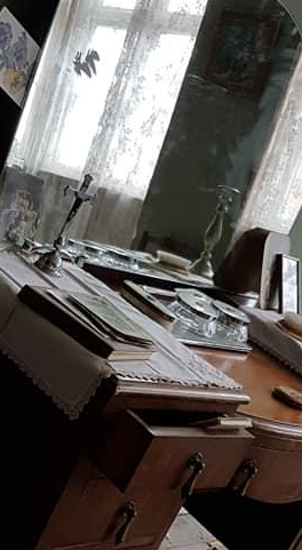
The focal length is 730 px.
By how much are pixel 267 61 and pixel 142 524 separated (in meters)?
1.27

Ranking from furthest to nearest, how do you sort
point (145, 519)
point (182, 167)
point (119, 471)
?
point (182, 167) > point (145, 519) > point (119, 471)

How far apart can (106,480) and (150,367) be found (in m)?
0.20

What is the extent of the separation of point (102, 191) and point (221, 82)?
0.43m

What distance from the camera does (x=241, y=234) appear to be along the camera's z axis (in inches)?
82.3

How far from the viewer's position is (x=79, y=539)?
1.17 m

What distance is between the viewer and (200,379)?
3.83ft

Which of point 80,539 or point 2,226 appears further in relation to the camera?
point 2,226

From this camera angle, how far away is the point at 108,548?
48.7 inches

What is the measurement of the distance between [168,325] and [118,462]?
0.51 m

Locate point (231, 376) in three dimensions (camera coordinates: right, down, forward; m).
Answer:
(0.16, 0.21, 1.48)

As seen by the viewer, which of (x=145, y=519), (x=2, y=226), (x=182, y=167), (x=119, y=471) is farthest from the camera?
(x=182, y=167)

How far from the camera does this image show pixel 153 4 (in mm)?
1646

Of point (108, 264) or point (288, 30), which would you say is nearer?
point (108, 264)

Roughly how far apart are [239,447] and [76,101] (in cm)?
83

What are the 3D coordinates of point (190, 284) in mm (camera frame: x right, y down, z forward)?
(102, 26, 1921)

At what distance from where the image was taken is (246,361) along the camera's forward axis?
5.38 feet

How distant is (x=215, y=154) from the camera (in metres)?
1.92

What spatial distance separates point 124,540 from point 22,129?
831 mm

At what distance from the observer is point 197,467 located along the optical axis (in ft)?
3.59

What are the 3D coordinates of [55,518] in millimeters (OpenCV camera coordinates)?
(-147, 378, 1089)

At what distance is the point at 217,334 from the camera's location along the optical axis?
1664 mm

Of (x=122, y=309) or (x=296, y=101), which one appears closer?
(x=122, y=309)
